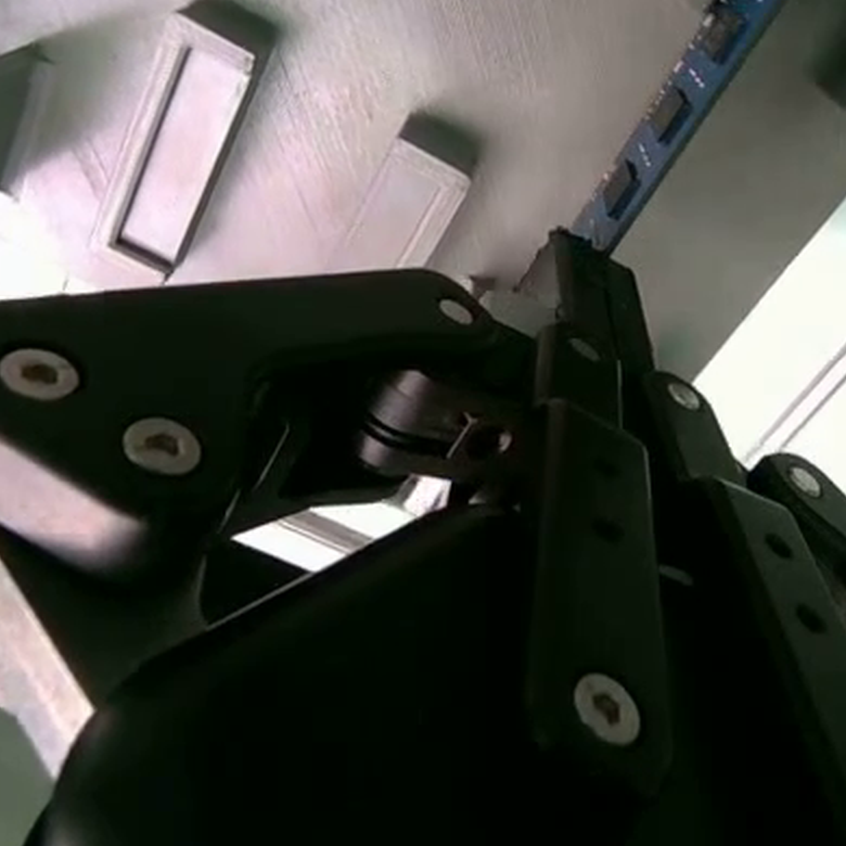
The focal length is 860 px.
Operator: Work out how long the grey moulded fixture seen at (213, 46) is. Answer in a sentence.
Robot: The span of the grey moulded fixture seen at (213, 46) along its longest direction is 59 millimeters.
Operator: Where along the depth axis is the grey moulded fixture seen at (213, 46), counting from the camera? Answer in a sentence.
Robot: In camera coordinates, the grey moulded fixture seen at (213, 46) has a depth of 162 millimeters.
